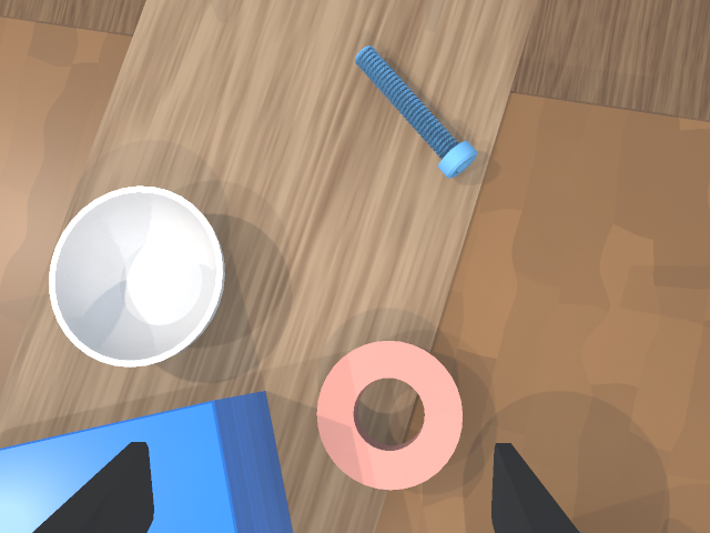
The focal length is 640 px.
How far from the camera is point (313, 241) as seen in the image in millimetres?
324

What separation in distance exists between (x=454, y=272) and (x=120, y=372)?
0.574 ft

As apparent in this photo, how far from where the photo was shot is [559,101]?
12.62 inches

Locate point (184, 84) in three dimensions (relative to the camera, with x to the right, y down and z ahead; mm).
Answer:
(-91, -97, 345)

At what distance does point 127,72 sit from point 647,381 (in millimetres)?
307

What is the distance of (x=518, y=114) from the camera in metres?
0.322

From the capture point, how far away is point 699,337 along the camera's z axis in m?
0.297

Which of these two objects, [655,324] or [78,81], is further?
[78,81]

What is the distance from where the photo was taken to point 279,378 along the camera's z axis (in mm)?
316

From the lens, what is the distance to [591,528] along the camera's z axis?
291 millimetres

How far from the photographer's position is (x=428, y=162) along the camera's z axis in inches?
12.69

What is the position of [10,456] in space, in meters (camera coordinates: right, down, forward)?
(-0.132, 0.073, 0.247)

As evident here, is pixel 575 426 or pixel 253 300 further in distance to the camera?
pixel 253 300

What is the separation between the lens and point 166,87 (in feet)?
1.134

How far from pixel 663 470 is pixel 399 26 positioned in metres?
0.250

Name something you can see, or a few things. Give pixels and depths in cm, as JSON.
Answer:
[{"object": "bolt", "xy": [416, 113], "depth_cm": 31.2}, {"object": "bowl", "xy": [137, 277], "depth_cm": 32.8}]

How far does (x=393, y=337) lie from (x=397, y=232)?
0.051 m

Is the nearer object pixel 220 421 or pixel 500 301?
pixel 220 421
